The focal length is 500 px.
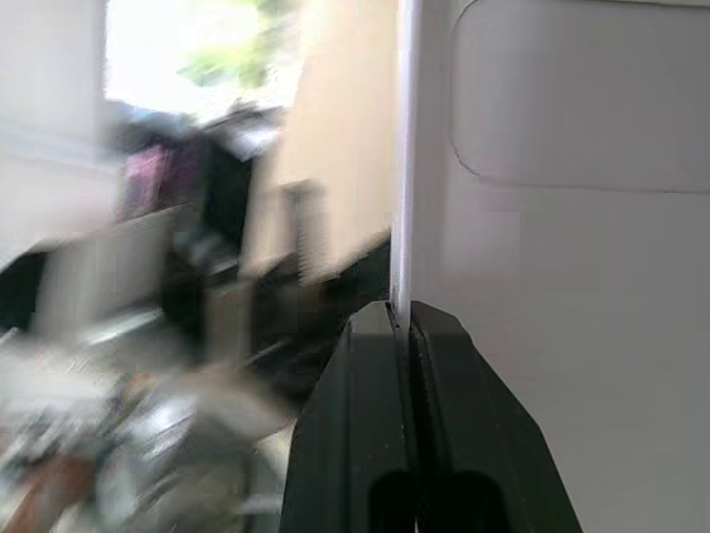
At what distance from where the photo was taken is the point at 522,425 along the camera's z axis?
0.064 meters

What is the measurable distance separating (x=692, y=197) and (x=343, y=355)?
0.092 metres

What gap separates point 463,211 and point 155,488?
0.271 meters

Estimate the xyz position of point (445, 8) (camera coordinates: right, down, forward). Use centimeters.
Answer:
(1.9, -5.5, 10.7)

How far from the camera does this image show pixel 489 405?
0.215 ft

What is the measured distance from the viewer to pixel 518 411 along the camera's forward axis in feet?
0.215

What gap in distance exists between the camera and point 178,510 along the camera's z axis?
285 mm

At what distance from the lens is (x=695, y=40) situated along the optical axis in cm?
11.1

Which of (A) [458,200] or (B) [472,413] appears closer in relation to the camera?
(B) [472,413]

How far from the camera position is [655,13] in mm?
111

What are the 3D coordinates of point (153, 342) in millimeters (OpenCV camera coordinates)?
(-64, 24, 157)

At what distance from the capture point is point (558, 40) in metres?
0.108

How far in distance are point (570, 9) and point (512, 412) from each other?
9.1 centimetres

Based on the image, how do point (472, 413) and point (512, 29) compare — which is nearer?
point (472, 413)

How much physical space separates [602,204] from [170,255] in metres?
0.125

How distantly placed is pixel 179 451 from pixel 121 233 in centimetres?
15.7

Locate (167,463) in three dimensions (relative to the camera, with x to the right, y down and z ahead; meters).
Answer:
(-0.108, 0.113, 0.282)

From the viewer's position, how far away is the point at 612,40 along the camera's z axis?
10.9cm

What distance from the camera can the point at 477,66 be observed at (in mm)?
107

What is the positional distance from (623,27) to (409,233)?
7.1 centimetres
